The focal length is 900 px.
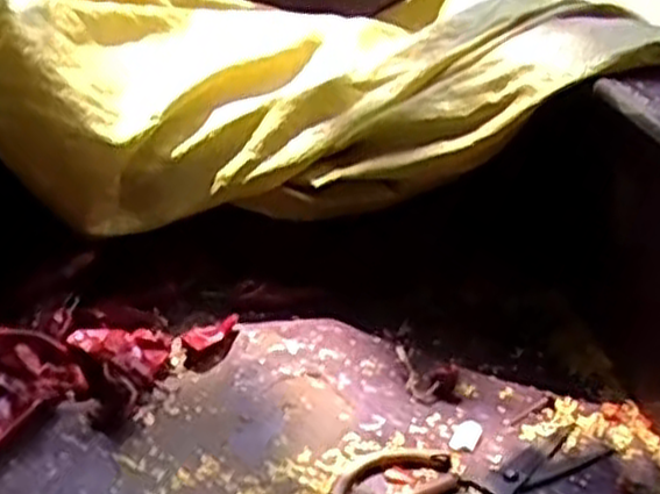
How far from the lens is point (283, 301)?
0.809 m

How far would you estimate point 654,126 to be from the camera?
56.4 centimetres

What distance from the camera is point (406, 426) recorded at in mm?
658

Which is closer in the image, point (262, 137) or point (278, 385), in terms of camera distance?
point (278, 385)

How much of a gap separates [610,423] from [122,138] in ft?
1.470

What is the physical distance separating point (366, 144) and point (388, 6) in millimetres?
314

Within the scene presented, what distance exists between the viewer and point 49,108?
2.387 feet

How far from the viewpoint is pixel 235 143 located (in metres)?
0.792

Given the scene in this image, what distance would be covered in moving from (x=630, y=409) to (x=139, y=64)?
512 mm

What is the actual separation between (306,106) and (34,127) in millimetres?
227

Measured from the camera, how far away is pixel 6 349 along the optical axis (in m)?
0.707

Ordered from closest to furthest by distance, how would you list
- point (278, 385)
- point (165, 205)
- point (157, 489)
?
point (157, 489) → point (278, 385) → point (165, 205)

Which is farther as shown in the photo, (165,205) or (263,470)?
(165,205)

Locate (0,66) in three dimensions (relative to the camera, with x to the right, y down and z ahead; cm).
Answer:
(-25.8, -14.2, 72.2)

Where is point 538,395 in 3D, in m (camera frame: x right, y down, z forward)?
(0.156, 0.111, 0.672)

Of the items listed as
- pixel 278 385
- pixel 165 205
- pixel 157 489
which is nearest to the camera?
pixel 157 489

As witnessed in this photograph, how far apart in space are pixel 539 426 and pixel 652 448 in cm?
7.8

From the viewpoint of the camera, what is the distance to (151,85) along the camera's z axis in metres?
0.808

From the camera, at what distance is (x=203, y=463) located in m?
0.625

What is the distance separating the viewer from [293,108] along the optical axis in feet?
2.613

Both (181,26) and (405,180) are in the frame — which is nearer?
(405,180)

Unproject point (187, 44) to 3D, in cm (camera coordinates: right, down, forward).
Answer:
(-14.0, -20.1, 89.9)

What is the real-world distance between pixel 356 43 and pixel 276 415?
0.440m
